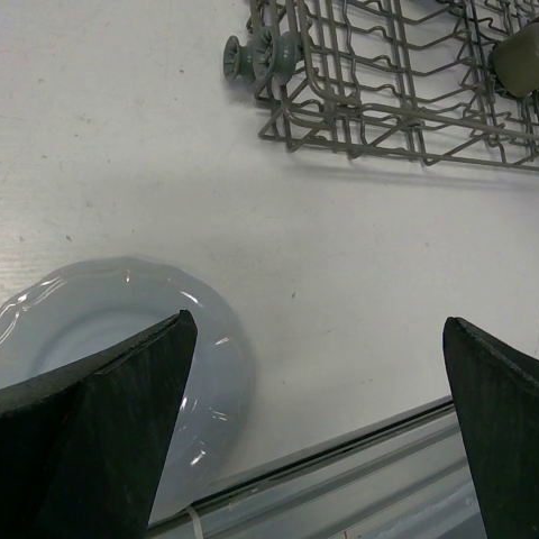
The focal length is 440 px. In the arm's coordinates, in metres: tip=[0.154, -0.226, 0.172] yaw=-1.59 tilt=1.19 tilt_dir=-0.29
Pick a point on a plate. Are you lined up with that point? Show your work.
Plate: at (88, 305)
Going straight down, the gripper lands at: (187, 346)
Gap right in the image ≈ -0.060 m
Gap up in the image ≈ 0.020 m
Image right, in the arm's axes = (cos(yaw), sin(yaw)) = (cos(-1.59), sin(-1.59)) = (-0.019, -1.000)
Image up, in the arm's axes = (-sin(yaw), cos(yaw)) = (1.000, -0.019)
Move = gap right × image right + gap up × image up = -0.060 × (-0.019, -1.000) + 0.020 × (1.000, -0.019) = (0.021, 0.060) m
Goal = tip + move = (0.154, -0.226) + (0.021, 0.060) = (0.175, -0.166) m
Distance to move = √(0.021² + 0.060²) = 0.064 m
Lined up (within 0.02 m)? 0.064 ≥ 0.02, so no
